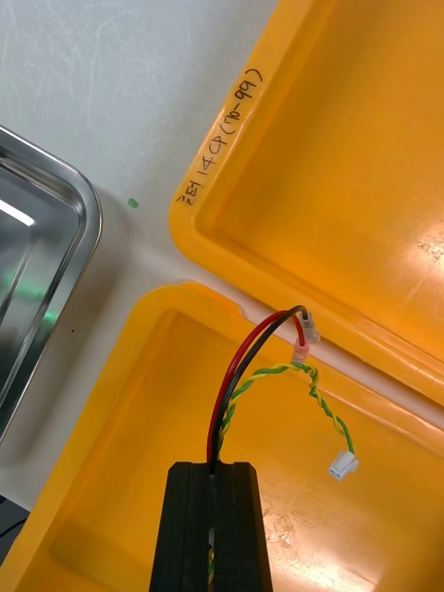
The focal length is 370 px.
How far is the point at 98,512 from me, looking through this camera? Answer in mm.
314
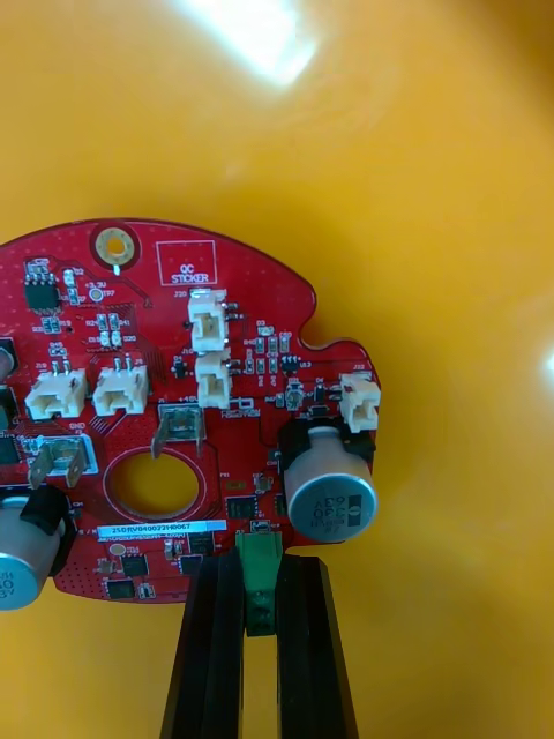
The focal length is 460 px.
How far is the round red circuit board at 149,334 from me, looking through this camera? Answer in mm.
79
